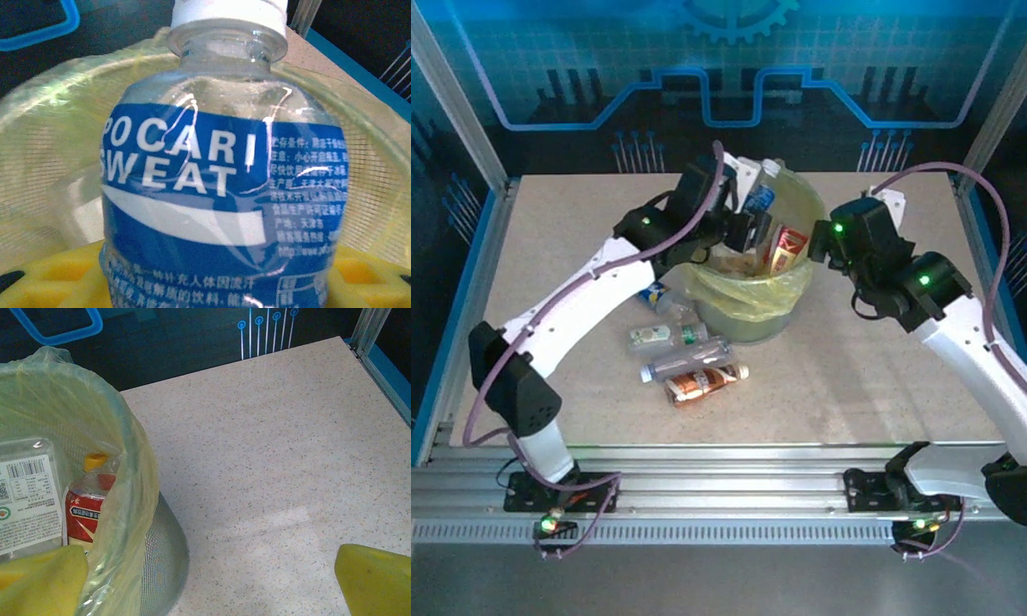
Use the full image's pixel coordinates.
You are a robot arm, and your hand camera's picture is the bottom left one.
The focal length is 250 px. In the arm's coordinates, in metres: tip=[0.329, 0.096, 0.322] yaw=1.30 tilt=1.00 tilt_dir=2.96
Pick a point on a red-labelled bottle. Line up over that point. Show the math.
Red-labelled bottle: pixel (90, 510)
Going straight down, the gripper lands at: (240, 597)
Offset right in the picture ≈ -0.101 m
Offset up in the picture ≈ 0.049 m
Picture right, in the arm's axes = (cos(yaw), sin(yaw)) = (cos(1.30), sin(1.30)) = (0.267, 0.964)
Picture up, in the arm's axes = (-sin(yaw), cos(yaw)) = (-0.964, 0.267)
Move = offset right * picture right + offset up * picture up = -0.101 * (0.267, 0.964) + 0.049 * (-0.964, 0.267) = (-0.074, -0.084) m
Goal = tip + move = (0.329, 0.096) + (-0.074, -0.084) = (0.255, 0.012) m
Length of the move = sqrt((-0.074)^2 + (-0.084)^2) = 0.112 m
Lined up before moving (within 0.02 m)? 0.112 >= 0.02, so no
